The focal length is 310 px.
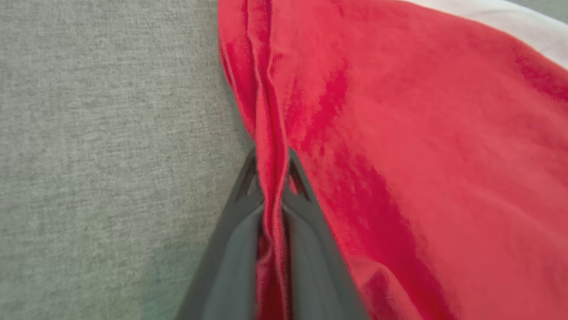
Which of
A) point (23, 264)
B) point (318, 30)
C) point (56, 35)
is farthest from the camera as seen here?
point (318, 30)

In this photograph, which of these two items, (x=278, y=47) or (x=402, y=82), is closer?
(x=278, y=47)

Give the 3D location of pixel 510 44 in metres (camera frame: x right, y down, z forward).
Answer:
(0.115, -0.059, 0.155)

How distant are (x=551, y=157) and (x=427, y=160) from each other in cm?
7.4

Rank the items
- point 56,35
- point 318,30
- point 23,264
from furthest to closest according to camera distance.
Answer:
point 318,30 → point 56,35 → point 23,264

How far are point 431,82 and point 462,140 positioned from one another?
29mm

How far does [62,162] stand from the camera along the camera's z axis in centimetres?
8.8

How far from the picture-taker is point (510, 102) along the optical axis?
15.0 cm

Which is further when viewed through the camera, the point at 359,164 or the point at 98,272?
the point at 359,164

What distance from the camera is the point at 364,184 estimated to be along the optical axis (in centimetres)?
11.2

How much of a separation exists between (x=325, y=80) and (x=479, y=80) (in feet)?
0.264

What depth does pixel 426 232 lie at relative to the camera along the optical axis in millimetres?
111

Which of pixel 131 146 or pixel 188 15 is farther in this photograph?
pixel 188 15

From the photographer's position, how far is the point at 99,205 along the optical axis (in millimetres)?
88

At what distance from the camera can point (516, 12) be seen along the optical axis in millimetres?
163

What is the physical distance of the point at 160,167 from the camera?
0.097 metres

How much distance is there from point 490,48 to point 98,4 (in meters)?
0.181

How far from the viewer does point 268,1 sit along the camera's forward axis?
121 mm

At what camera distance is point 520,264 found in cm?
12.1

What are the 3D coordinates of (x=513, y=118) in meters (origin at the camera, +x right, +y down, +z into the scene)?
(0.109, -0.020, 0.148)

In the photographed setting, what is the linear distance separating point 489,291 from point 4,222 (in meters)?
0.157

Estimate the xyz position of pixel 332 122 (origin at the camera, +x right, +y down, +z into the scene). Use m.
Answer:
(0.019, -0.015, 0.117)

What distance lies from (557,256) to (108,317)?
16.3 cm
